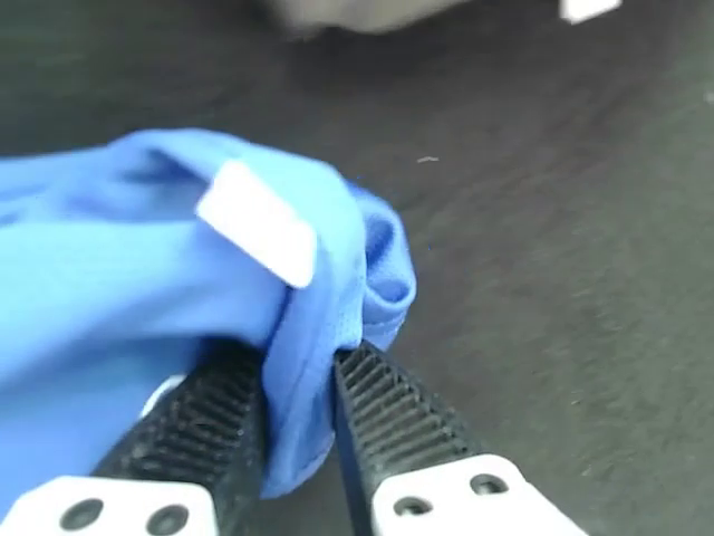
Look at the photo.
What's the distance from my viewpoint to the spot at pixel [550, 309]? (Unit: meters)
0.125
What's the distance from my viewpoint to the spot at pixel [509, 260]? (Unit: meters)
0.121
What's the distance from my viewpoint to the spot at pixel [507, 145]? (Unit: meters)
0.119
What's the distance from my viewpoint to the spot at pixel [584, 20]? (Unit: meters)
0.120
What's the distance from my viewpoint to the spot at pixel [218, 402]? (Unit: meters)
0.096
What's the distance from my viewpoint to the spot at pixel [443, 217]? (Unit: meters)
0.117
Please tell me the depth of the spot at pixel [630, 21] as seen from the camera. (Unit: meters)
0.121
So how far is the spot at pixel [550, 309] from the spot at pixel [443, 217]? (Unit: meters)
0.036
